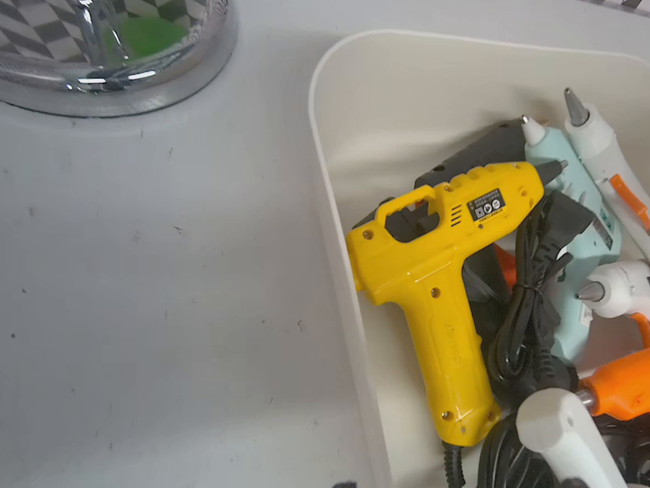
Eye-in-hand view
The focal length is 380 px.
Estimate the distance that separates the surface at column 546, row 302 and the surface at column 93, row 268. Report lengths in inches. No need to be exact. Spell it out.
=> Nine inches
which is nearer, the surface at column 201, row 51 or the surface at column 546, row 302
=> The surface at column 546, row 302
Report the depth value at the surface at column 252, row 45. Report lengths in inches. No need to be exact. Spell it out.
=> Eleven inches
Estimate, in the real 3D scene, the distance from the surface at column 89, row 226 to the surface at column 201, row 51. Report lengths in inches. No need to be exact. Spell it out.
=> Four inches
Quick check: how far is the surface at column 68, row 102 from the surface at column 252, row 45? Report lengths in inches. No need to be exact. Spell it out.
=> Four inches
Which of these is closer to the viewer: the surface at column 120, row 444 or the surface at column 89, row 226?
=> The surface at column 120, row 444
